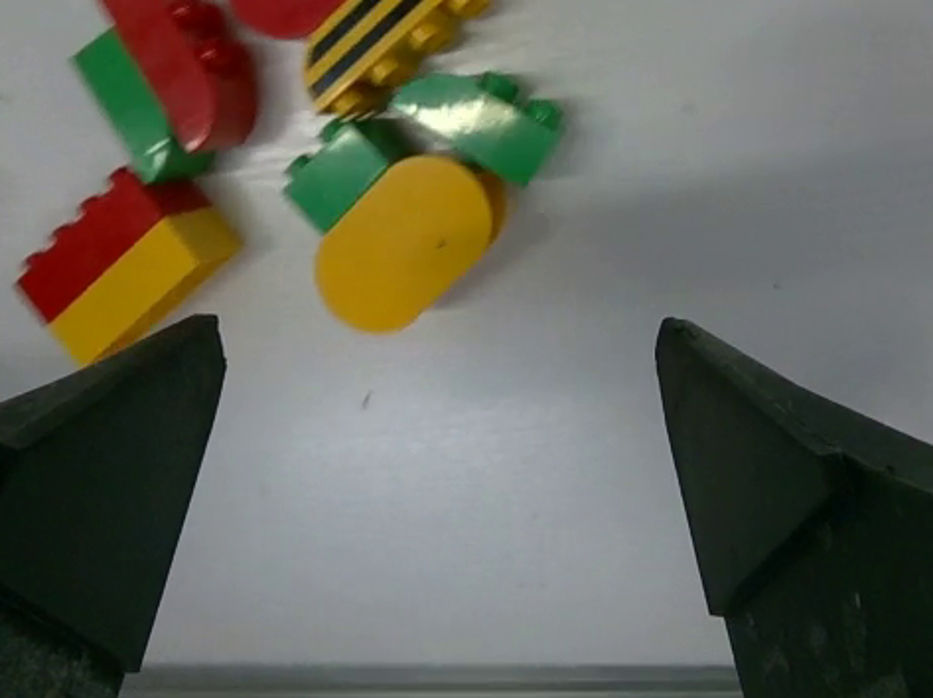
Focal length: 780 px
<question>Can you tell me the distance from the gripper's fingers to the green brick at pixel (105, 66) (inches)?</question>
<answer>About 6.4 in.</answer>
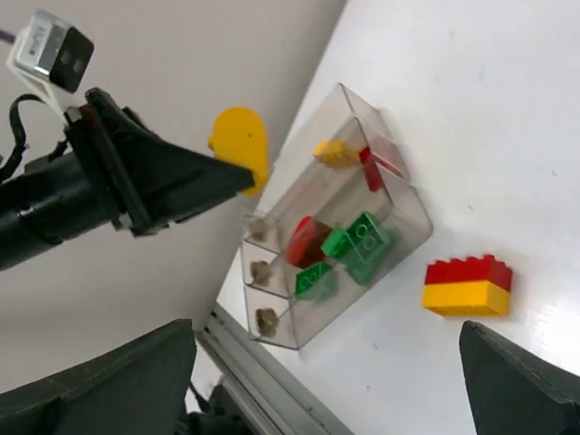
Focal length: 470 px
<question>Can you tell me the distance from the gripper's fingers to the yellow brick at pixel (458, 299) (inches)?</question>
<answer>About 9.2 in.</answer>
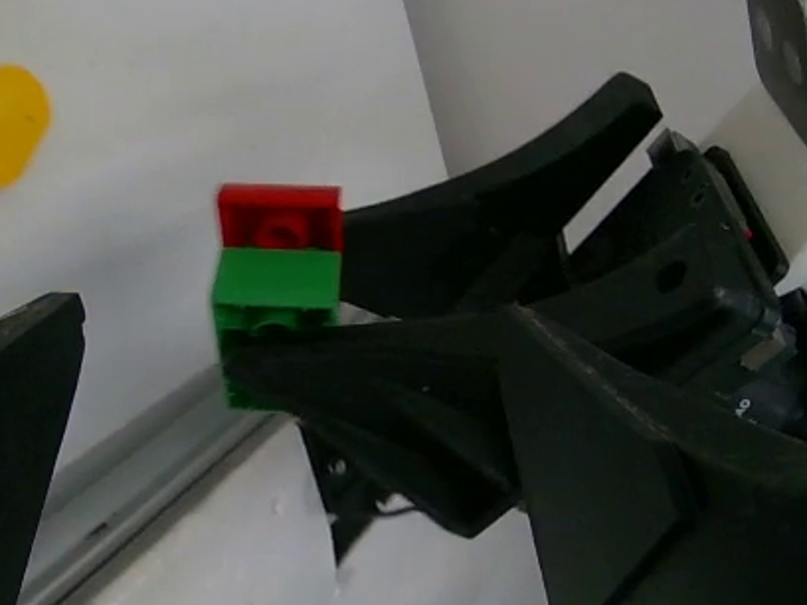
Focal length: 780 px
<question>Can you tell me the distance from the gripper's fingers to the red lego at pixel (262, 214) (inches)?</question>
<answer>About 2.2 in.</answer>
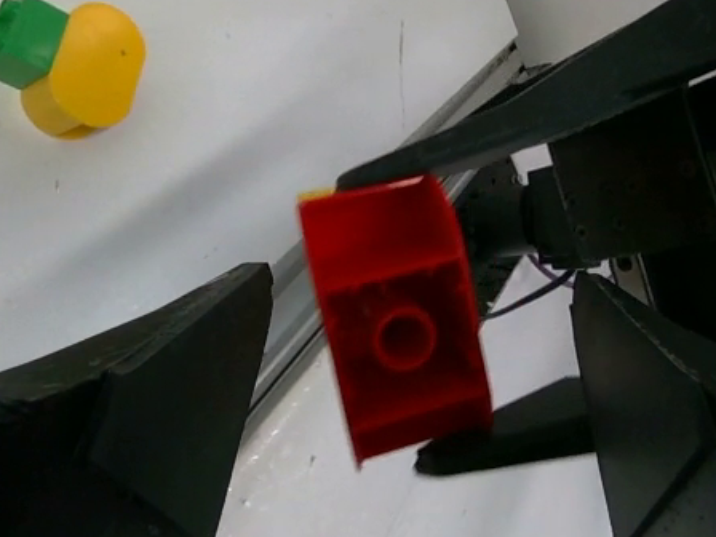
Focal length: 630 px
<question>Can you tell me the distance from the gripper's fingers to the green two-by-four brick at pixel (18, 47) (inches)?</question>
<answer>About 9.1 in.</answer>
